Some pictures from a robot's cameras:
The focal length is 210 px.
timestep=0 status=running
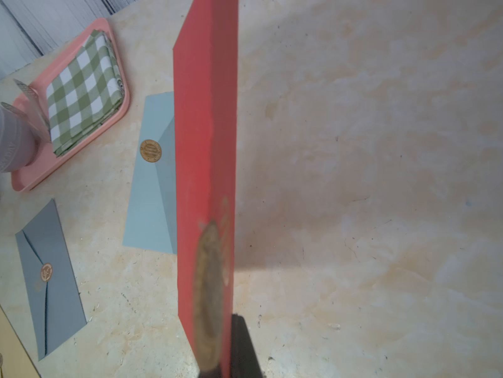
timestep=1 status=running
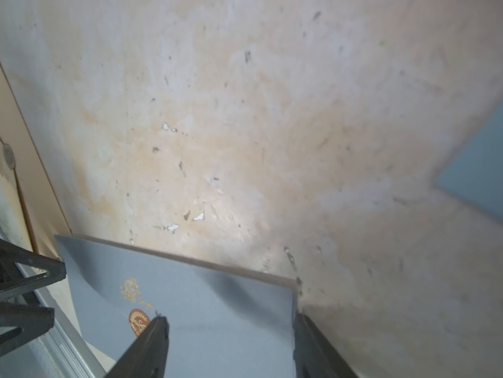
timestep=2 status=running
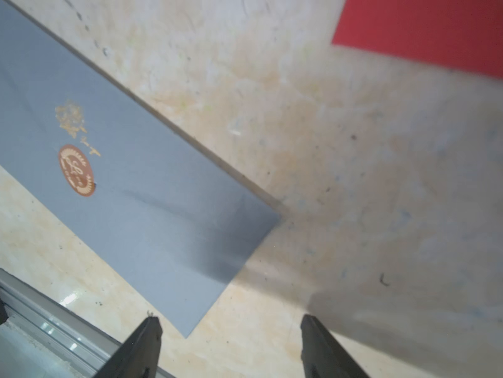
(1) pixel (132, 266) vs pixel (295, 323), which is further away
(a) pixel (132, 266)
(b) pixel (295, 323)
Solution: a
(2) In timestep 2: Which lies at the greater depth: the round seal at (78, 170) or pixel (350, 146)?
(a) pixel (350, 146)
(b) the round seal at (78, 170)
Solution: b
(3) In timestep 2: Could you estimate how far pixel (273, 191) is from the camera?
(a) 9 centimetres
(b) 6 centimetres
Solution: a
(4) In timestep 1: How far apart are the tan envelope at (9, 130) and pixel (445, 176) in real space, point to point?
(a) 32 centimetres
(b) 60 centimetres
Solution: a
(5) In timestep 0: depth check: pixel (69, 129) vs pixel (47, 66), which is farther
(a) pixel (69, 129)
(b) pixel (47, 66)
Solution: b
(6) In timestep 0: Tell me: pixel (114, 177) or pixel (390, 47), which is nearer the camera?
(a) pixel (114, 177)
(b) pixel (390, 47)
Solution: b
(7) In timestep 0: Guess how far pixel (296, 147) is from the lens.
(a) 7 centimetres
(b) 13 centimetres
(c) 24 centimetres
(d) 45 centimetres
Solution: c
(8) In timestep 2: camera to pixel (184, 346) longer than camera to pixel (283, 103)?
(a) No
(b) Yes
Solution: b
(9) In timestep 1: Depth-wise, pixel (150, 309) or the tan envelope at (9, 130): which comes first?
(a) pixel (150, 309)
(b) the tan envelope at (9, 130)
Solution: a
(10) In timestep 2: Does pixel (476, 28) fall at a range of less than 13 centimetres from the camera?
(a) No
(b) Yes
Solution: b
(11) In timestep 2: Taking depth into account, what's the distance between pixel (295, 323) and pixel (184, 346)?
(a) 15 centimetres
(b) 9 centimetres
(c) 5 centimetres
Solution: b
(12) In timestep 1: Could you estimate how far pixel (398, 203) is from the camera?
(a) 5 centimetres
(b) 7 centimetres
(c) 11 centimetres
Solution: b
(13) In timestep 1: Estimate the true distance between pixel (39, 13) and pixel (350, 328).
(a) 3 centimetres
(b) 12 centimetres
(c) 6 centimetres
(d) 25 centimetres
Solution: d
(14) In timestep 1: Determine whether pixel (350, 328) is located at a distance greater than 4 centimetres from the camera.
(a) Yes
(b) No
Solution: a
